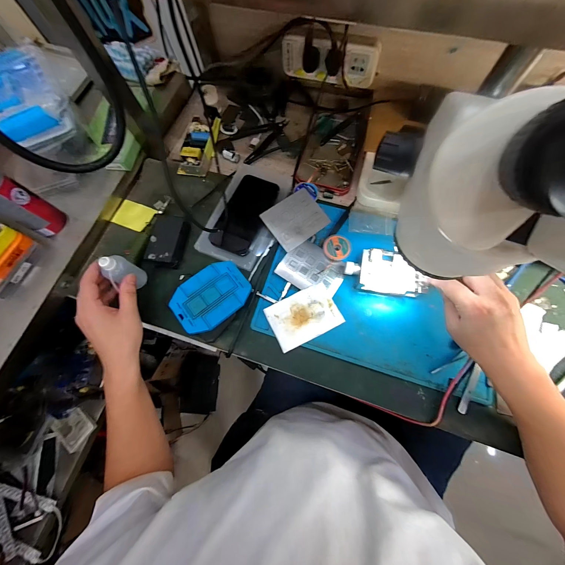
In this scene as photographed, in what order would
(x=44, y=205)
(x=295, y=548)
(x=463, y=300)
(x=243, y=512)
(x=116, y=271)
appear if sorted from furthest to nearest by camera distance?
(x=44, y=205), (x=116, y=271), (x=463, y=300), (x=243, y=512), (x=295, y=548)

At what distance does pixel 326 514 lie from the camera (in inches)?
9.00

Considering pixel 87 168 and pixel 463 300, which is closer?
pixel 463 300

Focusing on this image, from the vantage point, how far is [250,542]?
0.194 meters

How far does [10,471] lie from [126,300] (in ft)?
1.842

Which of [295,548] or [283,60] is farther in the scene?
[283,60]

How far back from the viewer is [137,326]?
0.342 metres

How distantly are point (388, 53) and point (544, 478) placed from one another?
2.224 feet

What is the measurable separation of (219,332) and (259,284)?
99mm

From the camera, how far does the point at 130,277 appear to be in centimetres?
35.3

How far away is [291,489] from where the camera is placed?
0.808ft

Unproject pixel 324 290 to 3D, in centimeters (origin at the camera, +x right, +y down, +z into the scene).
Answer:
(6.7, 1.3, 39.1)

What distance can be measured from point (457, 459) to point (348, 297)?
449 mm

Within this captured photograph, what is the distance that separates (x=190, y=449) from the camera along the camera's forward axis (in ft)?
3.218

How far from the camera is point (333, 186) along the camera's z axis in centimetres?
45.4

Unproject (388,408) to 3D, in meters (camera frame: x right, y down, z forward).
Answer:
(0.147, 0.175, 0.340)

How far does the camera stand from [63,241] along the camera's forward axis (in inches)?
16.53

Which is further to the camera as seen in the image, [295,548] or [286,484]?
[286,484]

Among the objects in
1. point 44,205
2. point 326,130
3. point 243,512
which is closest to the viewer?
point 243,512

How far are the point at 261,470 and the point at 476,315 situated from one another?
29.3cm

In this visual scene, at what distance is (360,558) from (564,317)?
42.0cm

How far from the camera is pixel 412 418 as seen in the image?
33.2cm

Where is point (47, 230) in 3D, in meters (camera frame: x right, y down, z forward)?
(-0.385, -0.086, 0.402)
